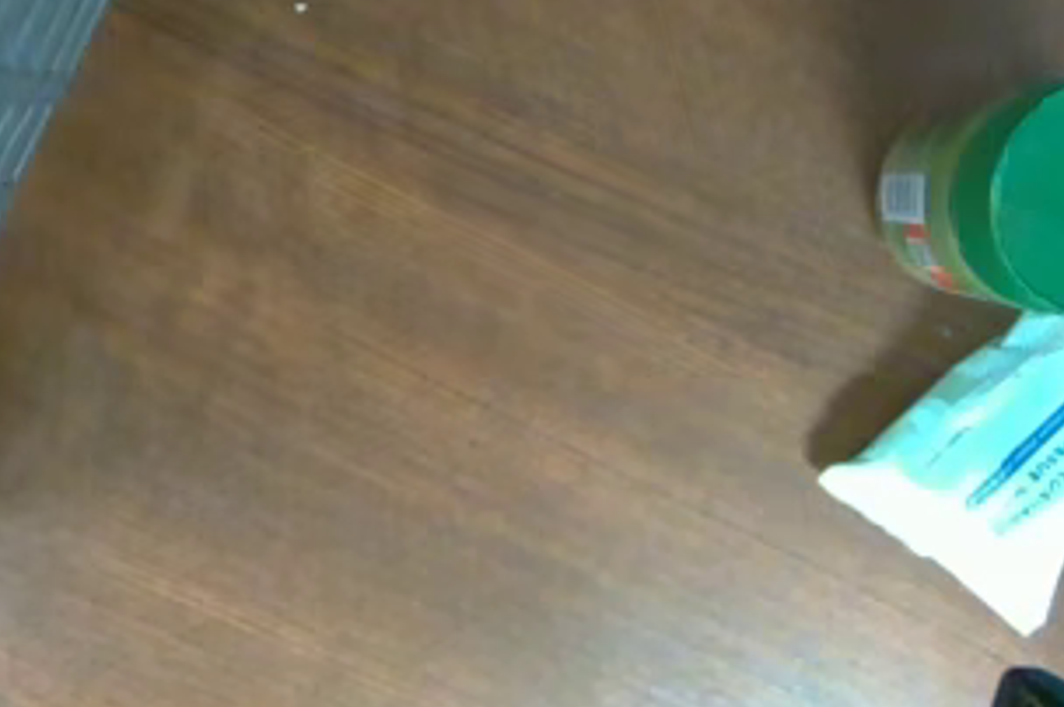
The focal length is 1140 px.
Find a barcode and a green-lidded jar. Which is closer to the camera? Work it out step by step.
Barcode: at (897, 183), depth ~ 36.7 cm
Green-lidded jar: at (1051, 197), depth ~ 30.4 cm
Depths: 30.4 < 36.7
Answer: green-lidded jar
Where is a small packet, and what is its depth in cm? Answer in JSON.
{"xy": [1037, 425], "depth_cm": 35.8}
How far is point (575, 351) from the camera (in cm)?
39.5
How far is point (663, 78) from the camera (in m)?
0.385
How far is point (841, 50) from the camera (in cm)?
38.3
